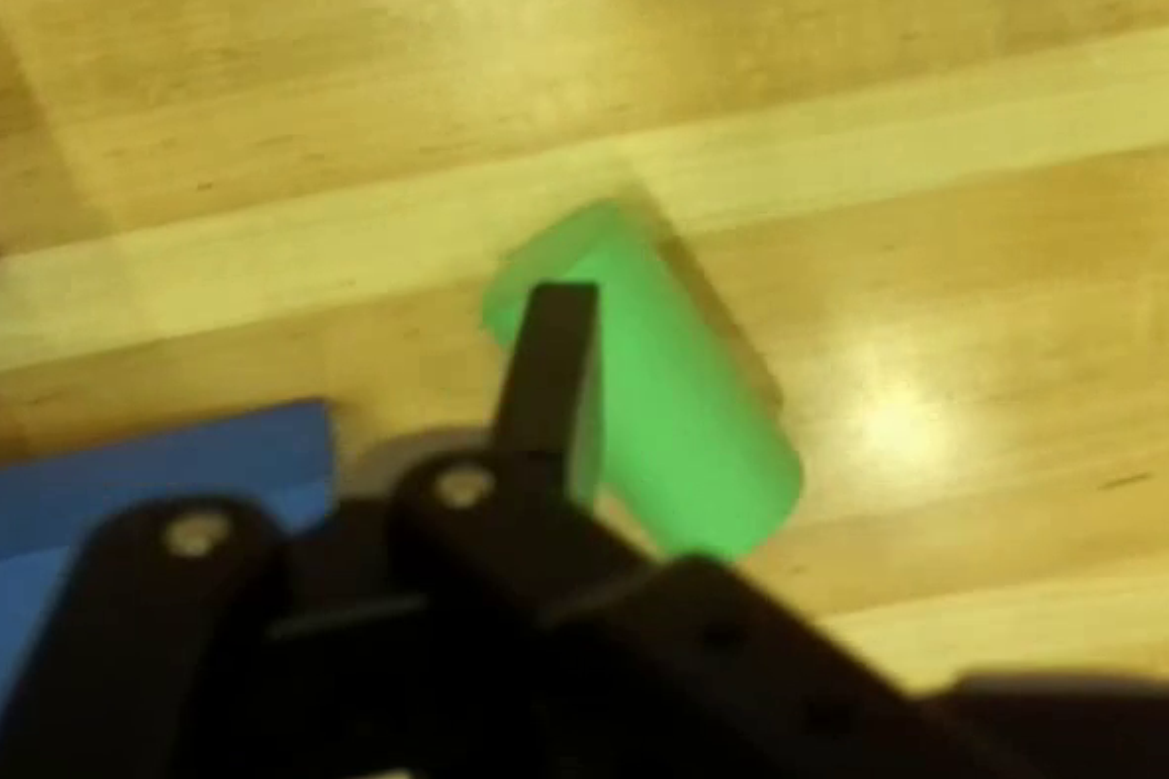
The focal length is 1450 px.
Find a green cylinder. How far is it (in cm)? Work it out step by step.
Pixel: (705, 475)
Edges: (534, 238), (761, 540)
Size in pixels = √((761 − 534)² + (540 − 238)²) = 378 px
Physical size ≈ 8.0 cm
Depth = focal length × physical size ÷ size in pixels = 1450 × 8.0 ÷ 378 = 30.7 cm
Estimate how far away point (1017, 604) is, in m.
0.360
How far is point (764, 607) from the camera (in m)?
0.092
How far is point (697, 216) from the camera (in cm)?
32.3
